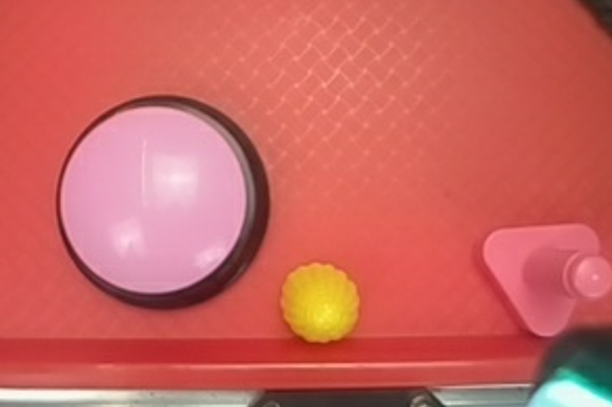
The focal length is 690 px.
Question: relative to the pink bolt, is the pink button left or right in the picture?
Answer: left

Question: The pink button narrower than 10 cm?
Answer: yes

Question: Considering only the image's vertical axis, to reach the pink button, which way does the pink bolt need to move?
Answer: up

